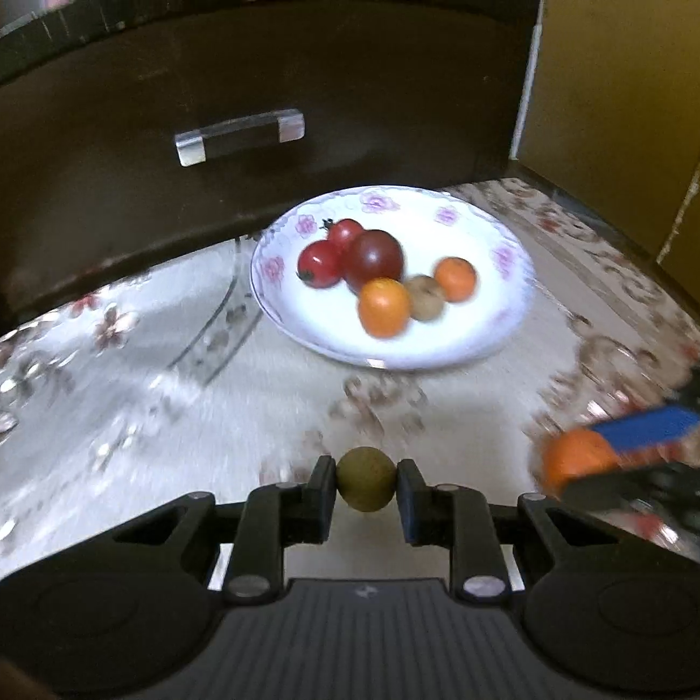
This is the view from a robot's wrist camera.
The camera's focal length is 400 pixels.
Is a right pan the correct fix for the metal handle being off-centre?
no

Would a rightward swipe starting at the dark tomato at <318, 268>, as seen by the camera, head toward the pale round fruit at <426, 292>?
yes

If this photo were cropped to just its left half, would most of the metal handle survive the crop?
yes

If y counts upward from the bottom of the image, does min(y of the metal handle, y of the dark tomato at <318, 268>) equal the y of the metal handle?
no

